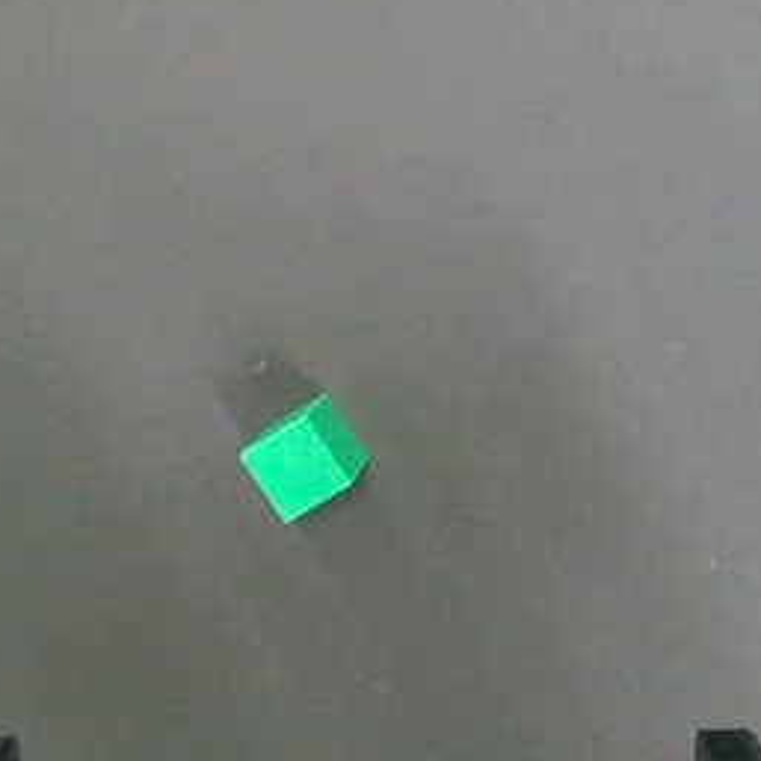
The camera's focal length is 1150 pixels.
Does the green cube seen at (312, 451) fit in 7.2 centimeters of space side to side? Yes
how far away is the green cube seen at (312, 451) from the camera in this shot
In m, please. The green cube seen at (312, 451) lies at roughly 0.479 meters from the camera.
